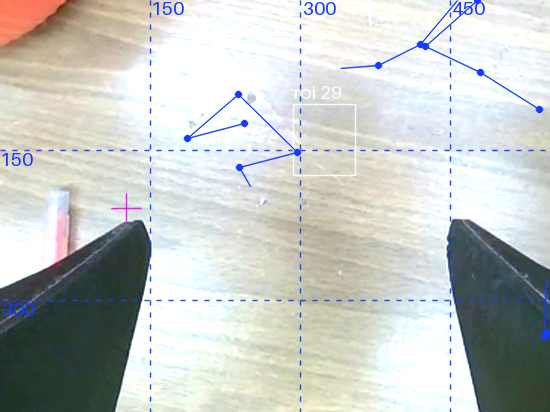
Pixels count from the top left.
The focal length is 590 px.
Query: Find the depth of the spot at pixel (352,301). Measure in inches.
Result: Approximately 9.7 in
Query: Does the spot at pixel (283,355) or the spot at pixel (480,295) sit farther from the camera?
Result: The spot at pixel (283,355)
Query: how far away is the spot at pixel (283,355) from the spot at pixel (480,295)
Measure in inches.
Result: Approximately 5.8 in
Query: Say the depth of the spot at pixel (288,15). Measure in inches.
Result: Approximately 9.3 in
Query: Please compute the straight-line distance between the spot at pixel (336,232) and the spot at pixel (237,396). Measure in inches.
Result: Approximately 3.2 in
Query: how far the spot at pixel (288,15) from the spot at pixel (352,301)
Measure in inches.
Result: Approximately 4.8 in
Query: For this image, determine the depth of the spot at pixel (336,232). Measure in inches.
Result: Approximately 9.6 in
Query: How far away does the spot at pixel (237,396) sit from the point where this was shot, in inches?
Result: Approximately 10.2 in
